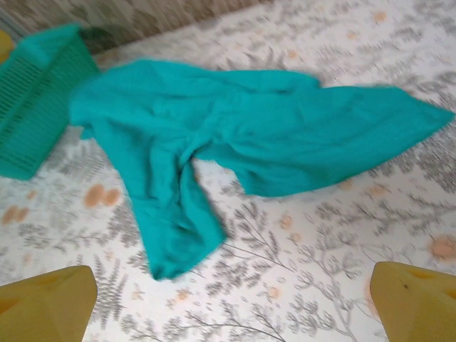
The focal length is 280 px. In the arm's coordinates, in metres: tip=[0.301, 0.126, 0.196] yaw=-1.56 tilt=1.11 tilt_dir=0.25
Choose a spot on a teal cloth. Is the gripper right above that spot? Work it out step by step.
Teal cloth: at (292, 135)
Spot straight below the gripper: (325, 327)
Error right in the picture ≈ 0.005 m, after correcting for the viewing angle (in raw pixels, the point is left of the landing spot)
Error up in the picture ≈ 0.192 m
Picture right, in the arm's axes = (cos(yaw), sin(yaw)) = (cos(-1.56), sin(-1.56)) = (0.011, -1.000)
Picture up, in the arm's axes = (-sin(yaw), cos(yaw)) = (1.000, 0.011)
Move = error right · picture right + error up · picture up = 0.005 · (0.011, -1.000) + 0.192 · (1.000, 0.011) = (0.192, -0.003) m
Target = tip + move = (0.301, 0.126) + (0.192, -0.003) = (0.493, 0.123) m
Distance to move = √(0.192² + (-0.003)²) = 0.192 m
Lined up (within 0.02 m)? 0.192 ≥ 0.02, so no
